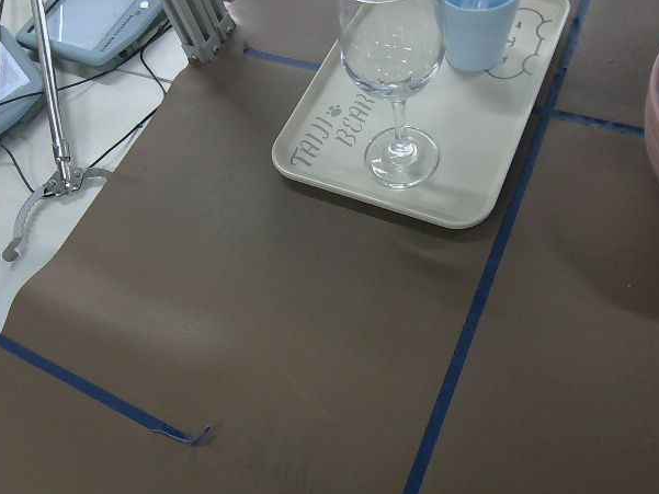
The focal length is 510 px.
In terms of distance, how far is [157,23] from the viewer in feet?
2.58

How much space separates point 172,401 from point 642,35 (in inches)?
22.18

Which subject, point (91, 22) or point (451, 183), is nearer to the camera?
point (451, 183)

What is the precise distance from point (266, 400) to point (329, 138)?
10.31 inches

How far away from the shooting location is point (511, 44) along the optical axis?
20.99 inches

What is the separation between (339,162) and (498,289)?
19.3 cm

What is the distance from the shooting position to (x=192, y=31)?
0.57 metres

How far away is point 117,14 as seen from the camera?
79.1 cm

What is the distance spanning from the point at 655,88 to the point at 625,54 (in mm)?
165

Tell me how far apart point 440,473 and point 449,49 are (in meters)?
0.39

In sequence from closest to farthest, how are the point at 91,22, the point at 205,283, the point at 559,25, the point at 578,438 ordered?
the point at 578,438
the point at 205,283
the point at 559,25
the point at 91,22

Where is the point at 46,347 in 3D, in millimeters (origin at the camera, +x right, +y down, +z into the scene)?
(-261, 93, 466)

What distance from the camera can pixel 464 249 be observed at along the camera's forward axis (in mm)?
439

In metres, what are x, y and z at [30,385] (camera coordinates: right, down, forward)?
(-0.268, 0.124, 0.453)

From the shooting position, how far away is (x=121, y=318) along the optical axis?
467mm

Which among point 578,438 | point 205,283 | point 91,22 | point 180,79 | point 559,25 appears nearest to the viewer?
point 578,438

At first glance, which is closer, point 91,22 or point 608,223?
point 608,223

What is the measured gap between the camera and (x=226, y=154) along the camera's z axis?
1.749 feet

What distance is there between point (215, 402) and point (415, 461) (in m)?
0.16

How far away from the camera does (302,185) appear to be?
1.638 ft

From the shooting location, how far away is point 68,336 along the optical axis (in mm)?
468

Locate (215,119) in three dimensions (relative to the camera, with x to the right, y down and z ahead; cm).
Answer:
(-12.5, -14.0, 55.8)

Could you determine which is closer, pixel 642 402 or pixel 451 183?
pixel 642 402
